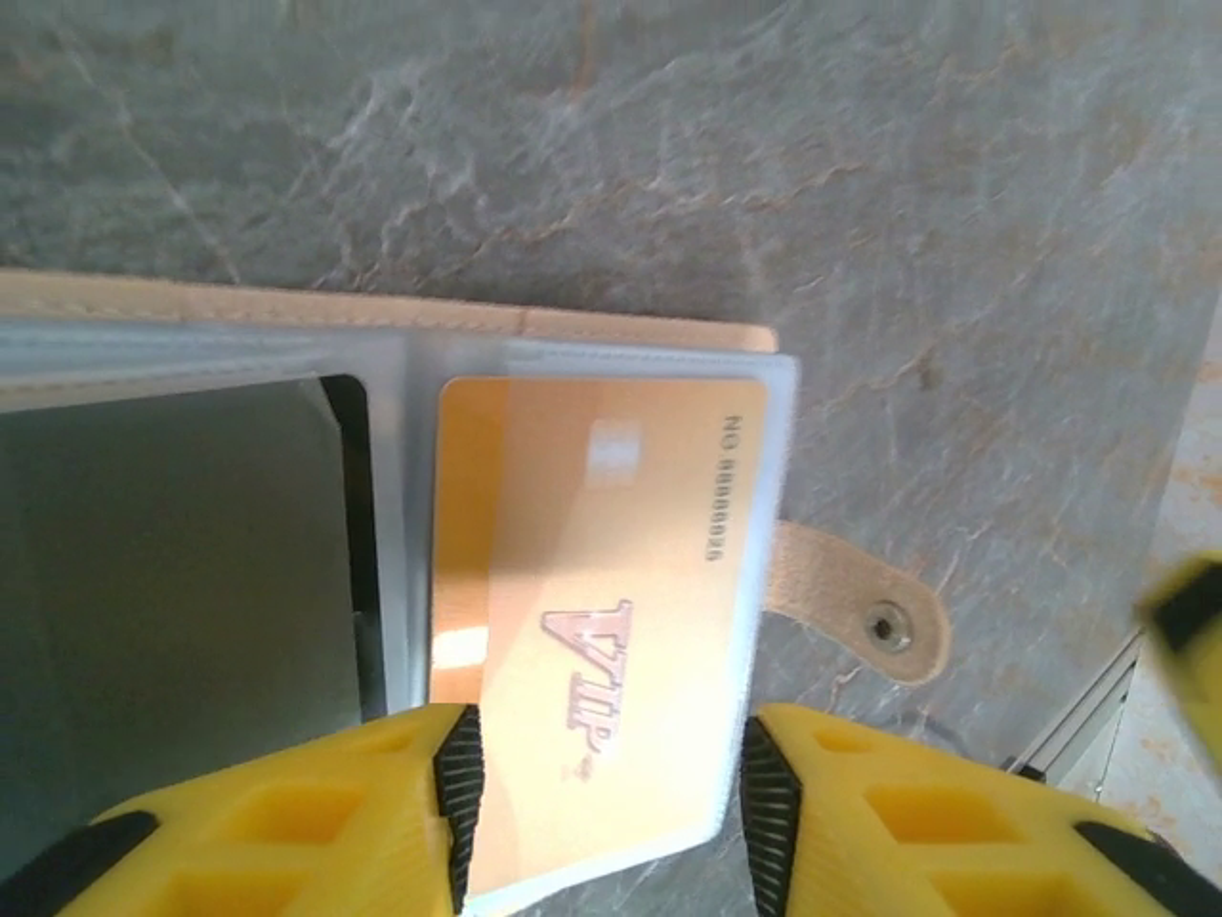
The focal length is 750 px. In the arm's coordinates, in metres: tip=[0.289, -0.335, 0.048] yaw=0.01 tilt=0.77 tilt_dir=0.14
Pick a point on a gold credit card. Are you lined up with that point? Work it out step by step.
Gold credit card: at (592, 593)
Going straight down, the gripper lands at: (495, 655)
Gap right in the image ≈ 0.017 m
Gap up in the image ≈ 0.006 m
Image right, in the arm's axes = (cos(yaw), sin(yaw)) = (cos(0.01), sin(0.01)) = (1.000, 0.010)
Image up, in the arm's axes = (-sin(yaw), cos(yaw)) = (-0.010, 1.000)
Move = gap right × image right + gap up × image up = 0.017 × (1.000, 0.010) + 0.006 × (-0.010, 1.000) = (0.017, 0.006) m
Goal = tip + move = (0.289, -0.335) + (0.017, 0.006) = (0.306, -0.329) m
Distance to move = √(0.017² + 0.006²) = 0.018 m
Lined up (within 0.02 m)? 0.018 < 0.02, so yes
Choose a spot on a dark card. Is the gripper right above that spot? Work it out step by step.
Dark card: at (348, 553)
Going straight down, the gripper lands at: (495, 655)
Gap right in the image ≈ -0.015 m
Gap up in the image ≈ 0.019 m
Image right, in the arm's axes = (cos(yaw), sin(yaw)) = (cos(0.01), sin(0.01)) = (1.000, 0.010)
Image up, in the arm's axes = (-sin(yaw), cos(yaw)) = (-0.010, 1.000)
Move = gap right × image right + gap up × image up = -0.015 × (1.000, 0.010) + 0.019 × (-0.010, 1.000) = (-0.015, 0.019) m
Goal = tip + move = (0.289, -0.335) + (-0.015, 0.019) = (0.274, -0.316) m
Distance to move = √((-0.015)² + 0.019²) = 0.024 m
Lined up (within 0.02 m)? 0.024 ≥ 0.02, so no
